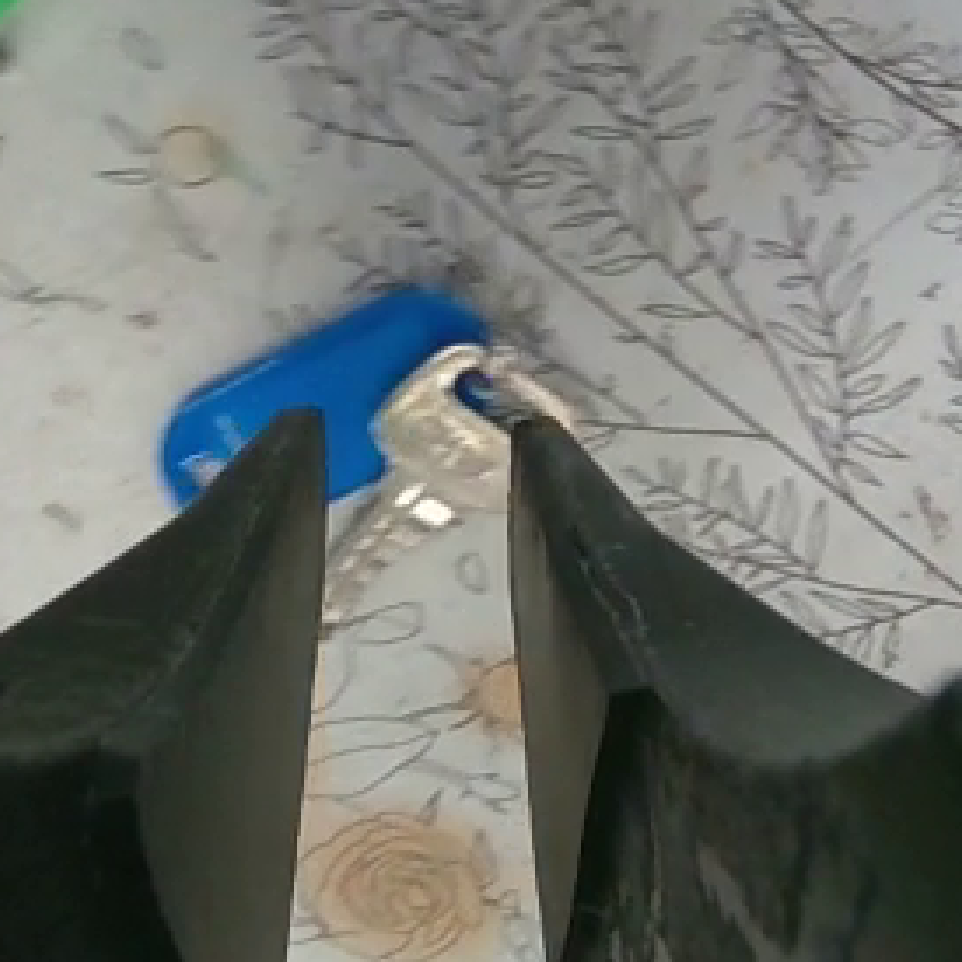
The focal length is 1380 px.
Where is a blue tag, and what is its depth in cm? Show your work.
Pixel: (351, 365)
Edges: (293, 340), (367, 484)
Size in the image = √((367 - 293)² + (484 - 340)²) = 162 px
Physical size ≈ 2.2 cm
Depth = focal length × physical size / size in the image = 1380 × 2.2 / 162 = 18.7 cm
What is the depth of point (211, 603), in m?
0.09
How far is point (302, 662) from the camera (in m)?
0.12
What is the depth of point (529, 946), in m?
0.21
